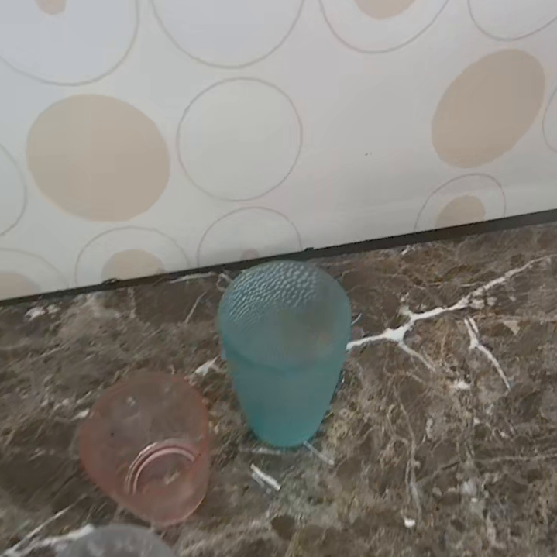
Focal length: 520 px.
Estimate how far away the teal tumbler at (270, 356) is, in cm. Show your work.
Actual size ≈ 7.1 cm
Opposite edges: (228, 366), (348, 339)
Size in pixels = √((348 - 228)² + (366 - 339)²) = 123 px
Depth = focal length × actual size / size in pixels = 520 × 7.1 / 123 = 30.0 cm
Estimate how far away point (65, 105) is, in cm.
37.4
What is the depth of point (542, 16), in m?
0.412
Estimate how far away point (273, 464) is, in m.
0.378
